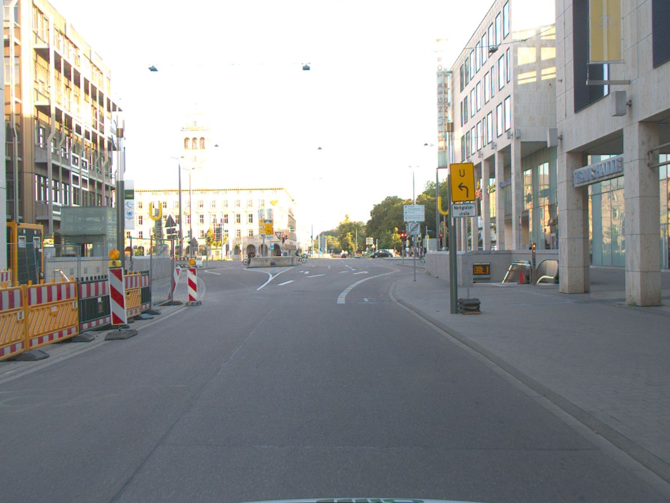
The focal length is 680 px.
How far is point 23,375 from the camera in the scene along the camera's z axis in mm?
8871

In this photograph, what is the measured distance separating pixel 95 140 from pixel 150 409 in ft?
207

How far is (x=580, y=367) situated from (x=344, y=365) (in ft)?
9.87

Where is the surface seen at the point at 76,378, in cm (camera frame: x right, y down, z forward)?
(-321, 151, 841)

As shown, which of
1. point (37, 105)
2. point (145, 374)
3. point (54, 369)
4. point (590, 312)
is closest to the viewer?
point (145, 374)

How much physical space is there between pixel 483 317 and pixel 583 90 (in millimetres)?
9080

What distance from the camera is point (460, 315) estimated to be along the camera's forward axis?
15.9 meters

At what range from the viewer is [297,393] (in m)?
7.19

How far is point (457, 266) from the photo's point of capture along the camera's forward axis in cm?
2946

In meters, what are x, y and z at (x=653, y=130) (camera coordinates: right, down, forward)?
(7.63, -2.76, 16.22)

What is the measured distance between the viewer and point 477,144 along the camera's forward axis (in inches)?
2533

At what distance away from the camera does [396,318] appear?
614 inches

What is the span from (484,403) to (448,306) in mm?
11960

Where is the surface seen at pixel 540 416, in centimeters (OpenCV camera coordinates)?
(193, 147, 635)

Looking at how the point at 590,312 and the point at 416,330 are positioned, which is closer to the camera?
the point at 416,330

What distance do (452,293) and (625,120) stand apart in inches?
341

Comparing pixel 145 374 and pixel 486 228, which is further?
pixel 486 228

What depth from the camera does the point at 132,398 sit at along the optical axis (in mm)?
7076

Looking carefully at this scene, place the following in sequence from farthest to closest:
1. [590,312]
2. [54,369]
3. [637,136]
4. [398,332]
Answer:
[637,136] > [590,312] > [398,332] > [54,369]

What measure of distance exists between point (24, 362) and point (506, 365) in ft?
22.4

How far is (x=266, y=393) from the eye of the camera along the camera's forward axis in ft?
23.5

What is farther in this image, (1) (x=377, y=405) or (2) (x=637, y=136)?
(2) (x=637, y=136)

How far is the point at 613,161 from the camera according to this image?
18027 millimetres
